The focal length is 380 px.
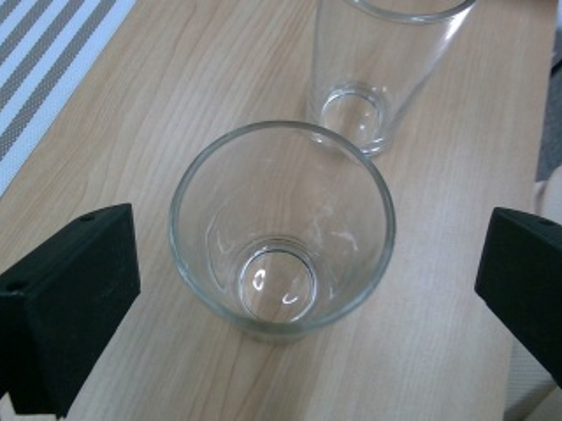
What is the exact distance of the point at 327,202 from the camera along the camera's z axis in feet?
0.48

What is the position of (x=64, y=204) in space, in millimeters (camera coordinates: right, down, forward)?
(-129, -4, 223)

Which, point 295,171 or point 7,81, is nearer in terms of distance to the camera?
point 295,171

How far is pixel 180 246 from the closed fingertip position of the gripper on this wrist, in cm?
3.6

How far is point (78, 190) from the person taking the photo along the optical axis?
22.7 centimetres

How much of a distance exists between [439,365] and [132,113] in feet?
0.77

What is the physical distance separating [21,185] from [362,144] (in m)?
0.21

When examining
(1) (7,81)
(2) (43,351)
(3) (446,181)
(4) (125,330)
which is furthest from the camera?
(1) (7,81)

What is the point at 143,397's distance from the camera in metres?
0.19

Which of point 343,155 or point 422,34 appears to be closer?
point 343,155

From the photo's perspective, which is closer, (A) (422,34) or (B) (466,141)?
(A) (422,34)

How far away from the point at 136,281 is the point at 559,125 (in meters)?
1.15

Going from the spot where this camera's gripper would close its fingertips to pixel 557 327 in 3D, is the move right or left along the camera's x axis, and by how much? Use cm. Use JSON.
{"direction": "right", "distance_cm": 4.7}

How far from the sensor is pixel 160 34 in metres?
0.27

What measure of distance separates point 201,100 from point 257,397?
18.2 cm

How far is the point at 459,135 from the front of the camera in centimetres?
24.5

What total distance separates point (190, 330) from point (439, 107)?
0.680 feet

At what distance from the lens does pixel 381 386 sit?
7.54 inches

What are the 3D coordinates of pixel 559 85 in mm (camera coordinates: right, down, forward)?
(716, -323, 990)

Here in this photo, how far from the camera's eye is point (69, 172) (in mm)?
231

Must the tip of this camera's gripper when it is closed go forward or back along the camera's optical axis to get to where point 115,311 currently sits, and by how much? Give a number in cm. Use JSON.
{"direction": "back", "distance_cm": 3.0}

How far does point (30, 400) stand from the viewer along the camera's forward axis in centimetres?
6.3

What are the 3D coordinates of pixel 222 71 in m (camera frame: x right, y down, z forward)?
(-0.040, -0.096, 0.260)

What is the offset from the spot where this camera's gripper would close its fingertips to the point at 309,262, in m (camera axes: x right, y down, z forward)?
(0.009, 0.021, 0.095)

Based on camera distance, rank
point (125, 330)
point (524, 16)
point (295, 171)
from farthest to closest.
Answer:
1. point (524, 16)
2. point (125, 330)
3. point (295, 171)

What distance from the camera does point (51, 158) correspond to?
0.23 m

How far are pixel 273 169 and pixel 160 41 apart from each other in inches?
7.42
